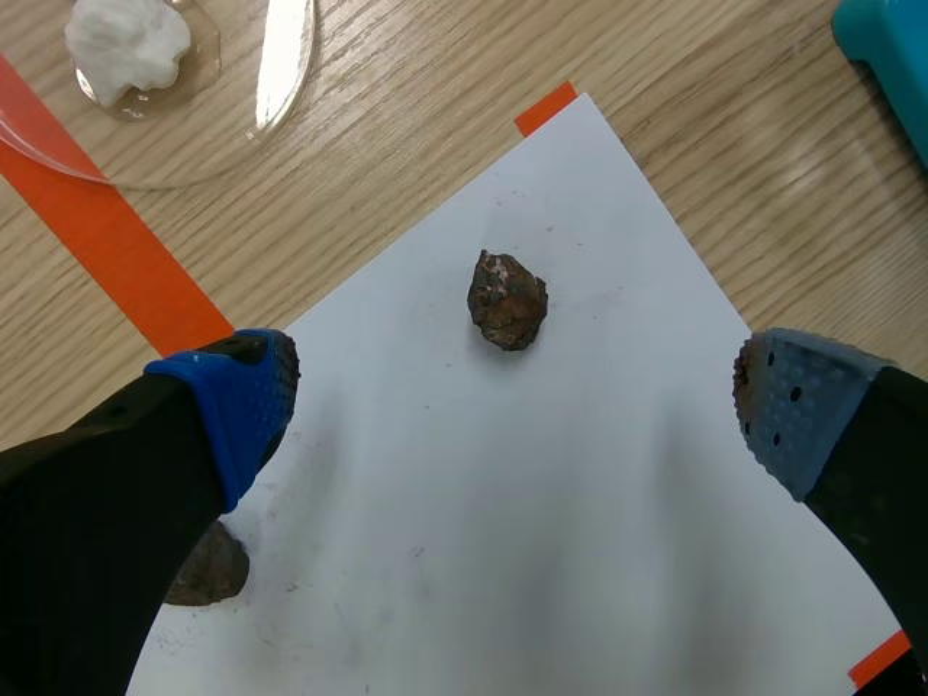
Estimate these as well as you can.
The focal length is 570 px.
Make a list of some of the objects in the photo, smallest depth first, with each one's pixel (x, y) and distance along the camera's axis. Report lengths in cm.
1. white crumpled lump: [118, 45]; 13.1 cm
2. brown rock: [506, 302]; 14.0 cm
3. brown rock: [216, 569]; 14.6 cm
4. orange tape strip: [94, 222]; 14.7 cm
5. clear plastic dish: [244, 71]; 14.7 cm
6. orange tape strip: [540, 113]; 15.7 cm
7. white paper sheet: [438, 511]; 16.5 cm
8. orange tape strip: [896, 645]; 18.7 cm

